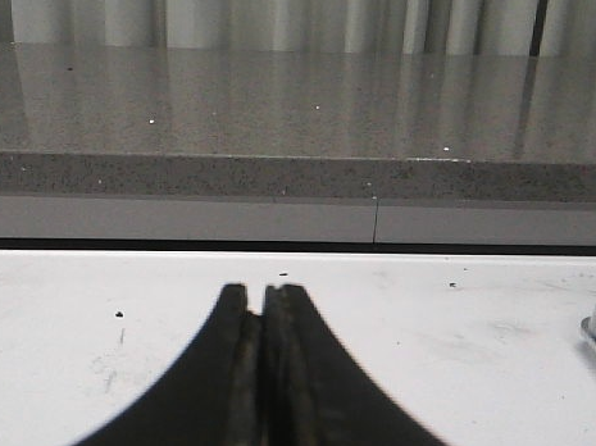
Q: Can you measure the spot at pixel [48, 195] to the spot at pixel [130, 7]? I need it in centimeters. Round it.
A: Straight line: 60 cm.
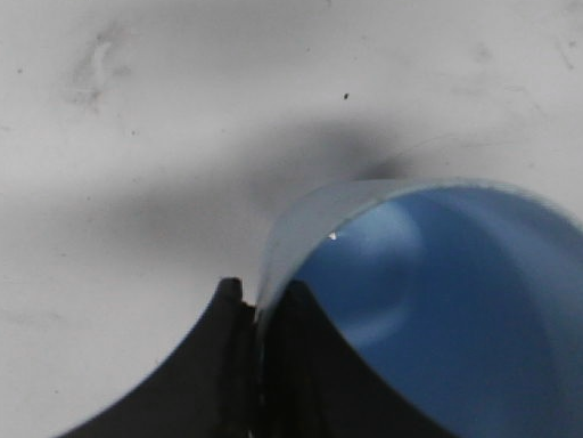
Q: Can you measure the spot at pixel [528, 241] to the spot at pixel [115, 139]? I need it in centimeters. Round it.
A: Straight line: 14 cm.
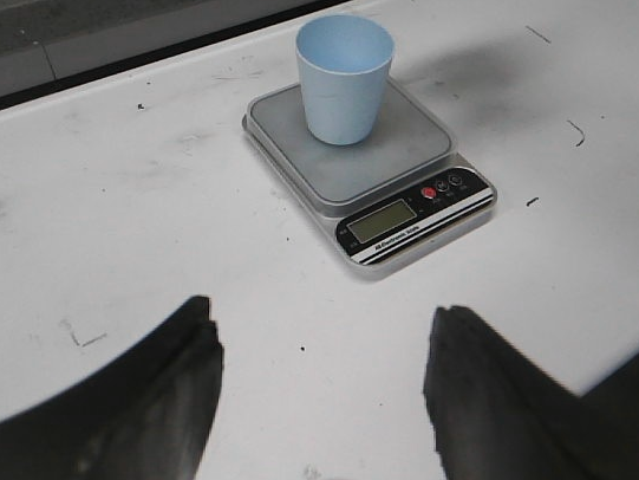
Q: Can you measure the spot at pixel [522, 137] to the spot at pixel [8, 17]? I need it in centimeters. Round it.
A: Straight line: 47 cm.
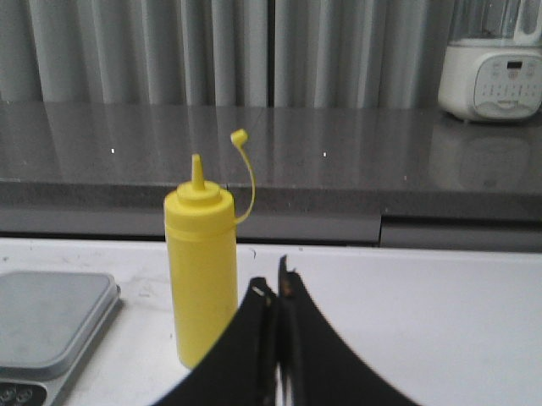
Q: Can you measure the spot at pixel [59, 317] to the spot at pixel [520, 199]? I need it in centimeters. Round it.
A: Straight line: 59 cm.
